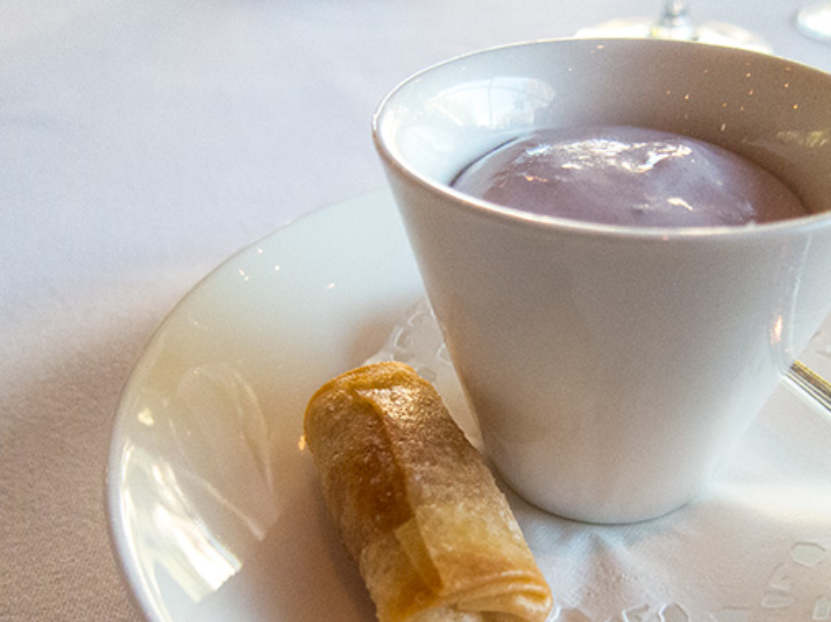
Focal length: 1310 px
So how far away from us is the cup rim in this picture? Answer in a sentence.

The estimated depth of the cup rim from the camera is 161 mm.

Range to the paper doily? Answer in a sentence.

The z-distance from the camera to the paper doily is 207 mm.

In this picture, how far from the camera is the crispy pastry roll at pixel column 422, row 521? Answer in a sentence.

The distance between the camera and the crispy pastry roll at pixel column 422, row 521 comes out to 183 mm.

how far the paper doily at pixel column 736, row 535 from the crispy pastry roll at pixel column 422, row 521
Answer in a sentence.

As the crow flies, the paper doily at pixel column 736, row 535 to the crispy pastry roll at pixel column 422, row 521 is 54 mm.

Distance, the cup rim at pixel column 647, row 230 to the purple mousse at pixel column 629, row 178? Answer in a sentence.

Taking depth into account, the cup rim at pixel column 647, row 230 and the purple mousse at pixel column 629, row 178 are 34 mm apart.

